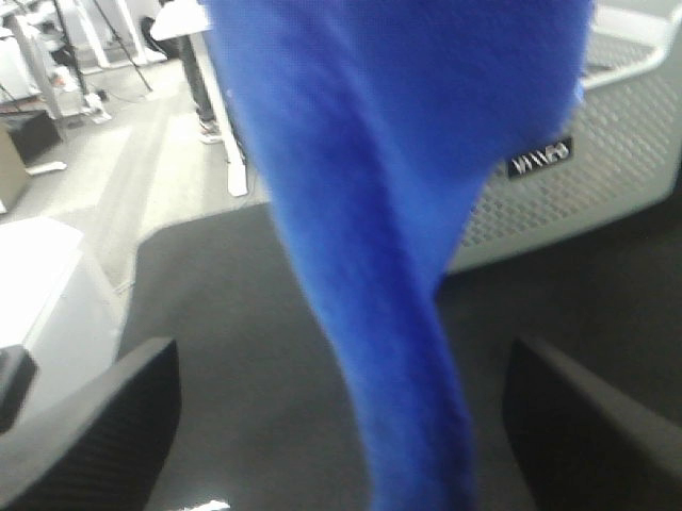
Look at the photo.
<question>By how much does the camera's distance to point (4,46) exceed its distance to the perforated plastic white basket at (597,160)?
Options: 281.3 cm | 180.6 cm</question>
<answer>281.3 cm</answer>
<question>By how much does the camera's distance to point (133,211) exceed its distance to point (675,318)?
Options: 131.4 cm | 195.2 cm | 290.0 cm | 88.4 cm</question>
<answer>195.2 cm</answer>
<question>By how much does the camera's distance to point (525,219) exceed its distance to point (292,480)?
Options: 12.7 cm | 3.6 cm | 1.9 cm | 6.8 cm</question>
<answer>12.7 cm</answer>
